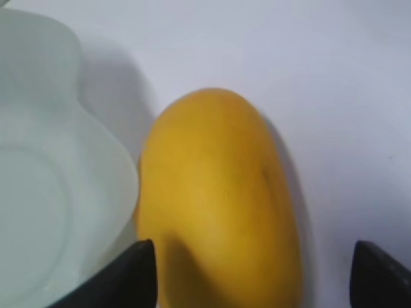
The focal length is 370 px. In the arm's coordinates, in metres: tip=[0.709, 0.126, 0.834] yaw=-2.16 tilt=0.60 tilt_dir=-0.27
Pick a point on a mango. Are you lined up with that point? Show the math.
Mango: pixel (221, 228)
Spot straight below the gripper: (254, 266)
Gap right in the image ~ -0.011 m
Gap up in the image ~ 0.013 m
Image right, in the arm's axes = (cos(yaw), sin(yaw)) = (cos(-2.16), sin(-2.16)) = (-0.556, -0.831)
Image up, in the arm's axes = (-sin(yaw), cos(yaw)) = (0.831, -0.556)
Move = gap right * image right + gap up * image up = -0.011 * (-0.556, -0.831) + 0.013 * (0.831, -0.556) = (0.017, 0.002) m
New position = tip + move = (0.709, 0.126) + (0.017, 0.002) = (0.726, 0.128) m
Length of the move = sqrt(0.017**2 + 0.002**2) = 0.017 m
Lined up (within 0.02 m)? 0.017 < 0.02, so yes
